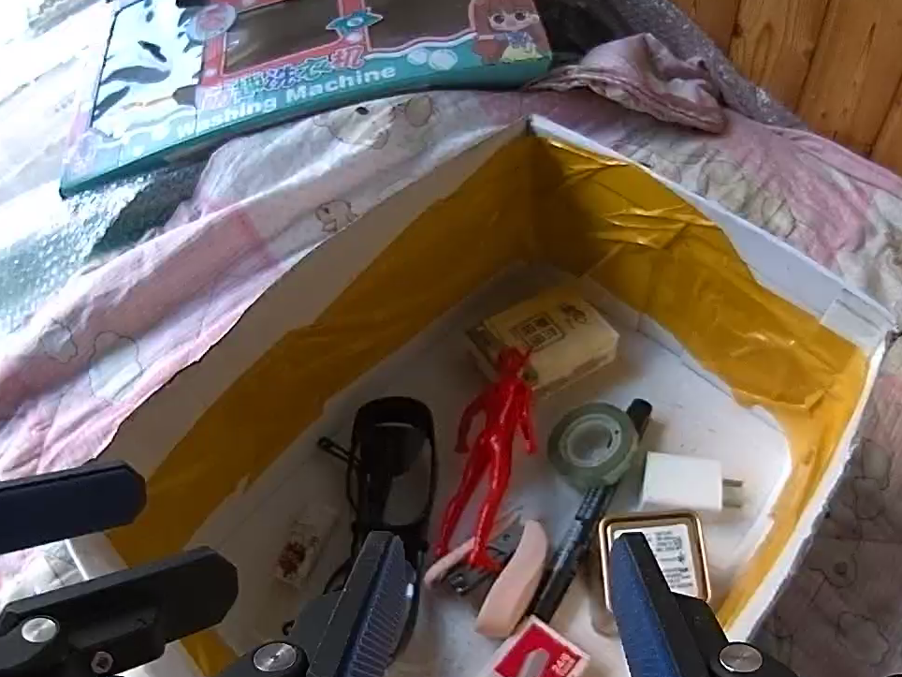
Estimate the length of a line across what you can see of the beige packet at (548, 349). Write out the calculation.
Actual size ≈ 5.8 cm
Edge pixels: (525, 298), (564, 384)
Size in the image = √((564 - 525)² + (384 - 298)²) = 94 px
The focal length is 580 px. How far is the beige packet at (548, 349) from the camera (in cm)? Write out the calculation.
Distance from the camera = focal length × actual size / size in the image = 580 × 5.8 / 94 = 35.8 cm
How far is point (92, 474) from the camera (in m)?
0.127
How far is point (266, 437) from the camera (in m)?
0.281
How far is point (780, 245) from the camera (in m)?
0.243
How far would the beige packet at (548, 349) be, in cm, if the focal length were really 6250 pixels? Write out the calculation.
Distance from the camera = focal length × actual size / size in the image = 6250 × 5.8 / 94 = 385.6 cm
